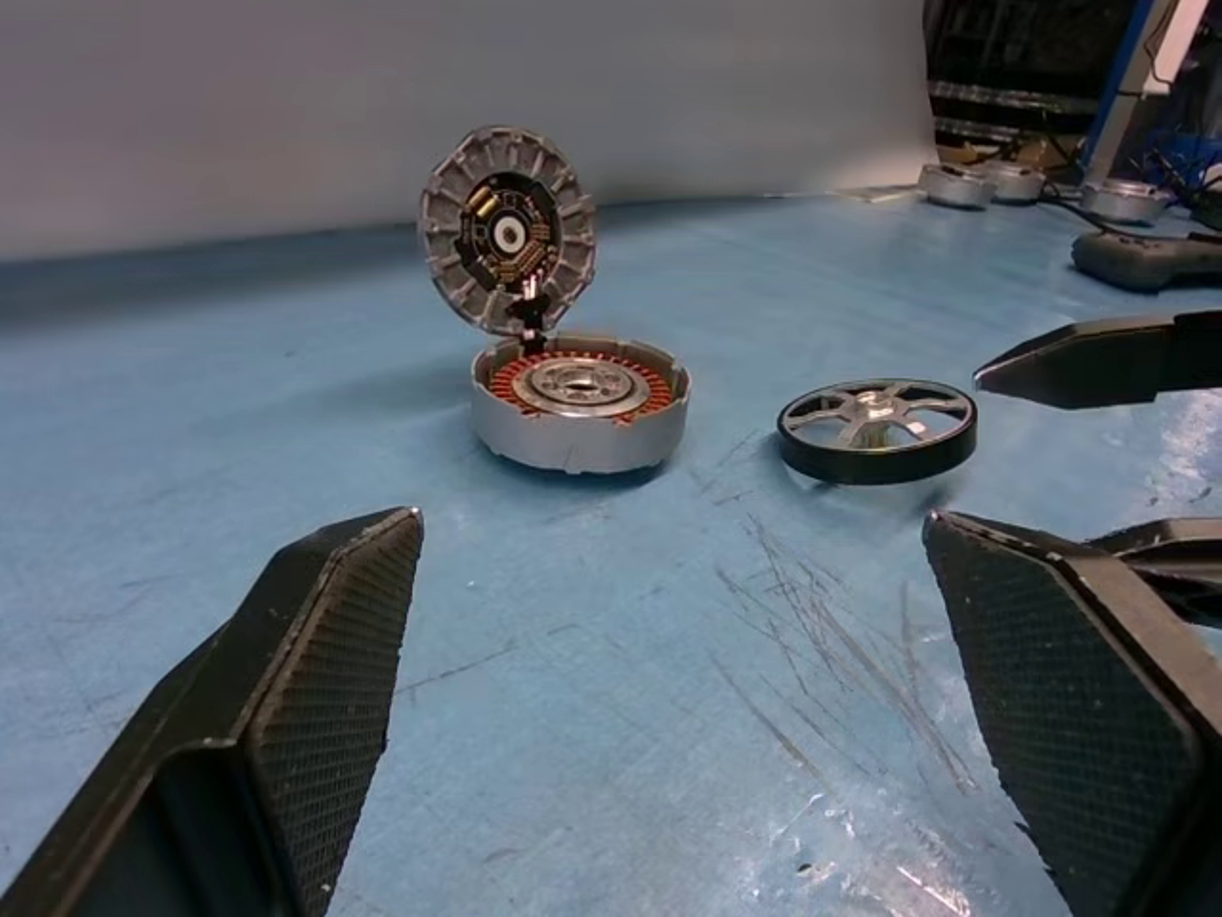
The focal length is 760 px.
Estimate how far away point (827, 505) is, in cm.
30.8
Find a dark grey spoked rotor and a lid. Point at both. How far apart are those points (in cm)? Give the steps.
Dark grey spoked rotor: pixel (871, 430), depth ≈ 31.9 cm
Lid: pixel (506, 214), depth ≈ 34.6 cm
Gap across the image ≈ 18.8 cm
Depth gap = 34.6 − 31.9 = 2.7 cm
Distance = √(gap across the image² + depth gap²) = √(18.8² + 2.7²) = 19.0 cm
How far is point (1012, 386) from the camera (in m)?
0.22
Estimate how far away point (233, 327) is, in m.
0.41
